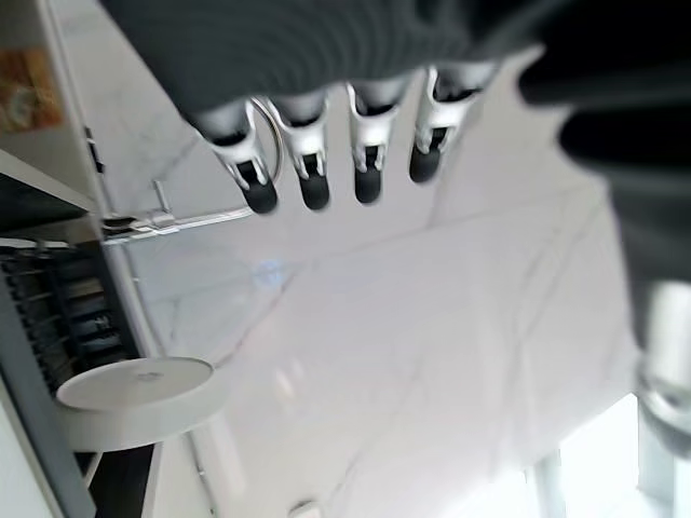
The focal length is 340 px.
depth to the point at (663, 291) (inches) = 4.5
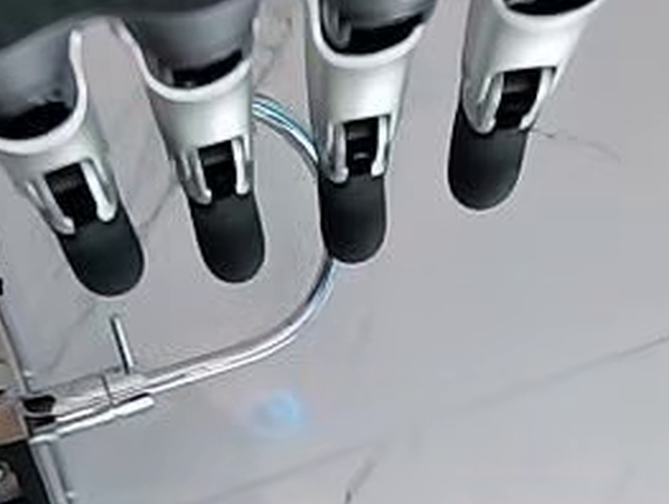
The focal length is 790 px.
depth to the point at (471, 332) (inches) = 32.4
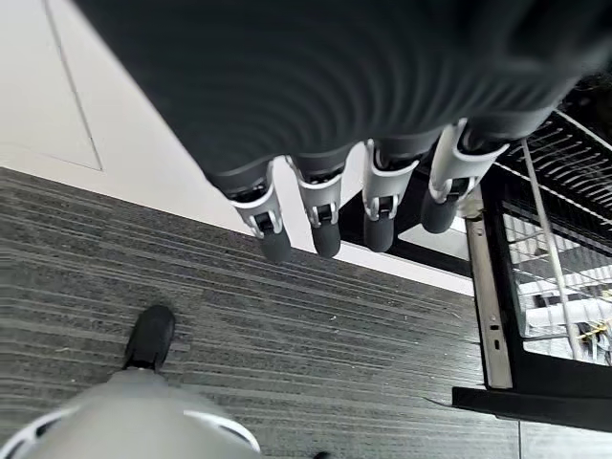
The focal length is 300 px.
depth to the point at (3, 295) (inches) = 18.4
